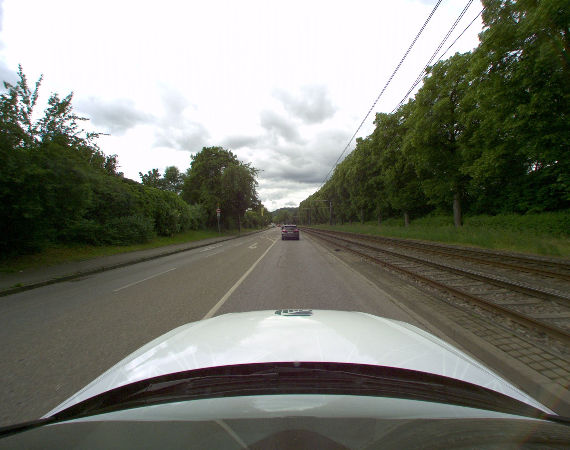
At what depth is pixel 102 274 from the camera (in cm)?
867

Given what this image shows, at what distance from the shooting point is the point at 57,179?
8.63m

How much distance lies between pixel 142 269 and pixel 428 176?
2613 cm

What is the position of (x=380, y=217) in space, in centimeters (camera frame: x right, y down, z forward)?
(1453, -111, 3457)

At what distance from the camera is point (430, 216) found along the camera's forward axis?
25268 millimetres

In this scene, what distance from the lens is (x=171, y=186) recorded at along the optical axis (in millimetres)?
50465

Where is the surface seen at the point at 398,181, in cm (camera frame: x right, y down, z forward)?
(1313, -496, 2619)

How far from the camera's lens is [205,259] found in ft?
35.0

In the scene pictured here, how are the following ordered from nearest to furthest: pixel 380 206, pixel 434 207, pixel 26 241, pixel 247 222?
pixel 26 241 < pixel 434 207 < pixel 380 206 < pixel 247 222

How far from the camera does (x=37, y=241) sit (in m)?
10.7

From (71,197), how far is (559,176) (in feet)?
69.7

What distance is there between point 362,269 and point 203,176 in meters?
40.8

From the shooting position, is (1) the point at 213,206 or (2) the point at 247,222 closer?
(1) the point at 213,206

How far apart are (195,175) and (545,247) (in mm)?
36880

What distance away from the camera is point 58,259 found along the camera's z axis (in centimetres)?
1083

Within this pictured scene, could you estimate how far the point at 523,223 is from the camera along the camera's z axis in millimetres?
13079

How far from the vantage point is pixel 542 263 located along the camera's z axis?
758 cm

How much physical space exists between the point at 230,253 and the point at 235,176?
22842 millimetres

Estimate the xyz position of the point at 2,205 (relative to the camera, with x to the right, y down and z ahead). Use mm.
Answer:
(-9298, -624, 7816)

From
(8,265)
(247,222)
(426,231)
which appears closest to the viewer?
(8,265)

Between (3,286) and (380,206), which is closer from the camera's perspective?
(3,286)

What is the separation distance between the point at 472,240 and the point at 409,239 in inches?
217

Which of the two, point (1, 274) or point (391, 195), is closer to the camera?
point (1, 274)
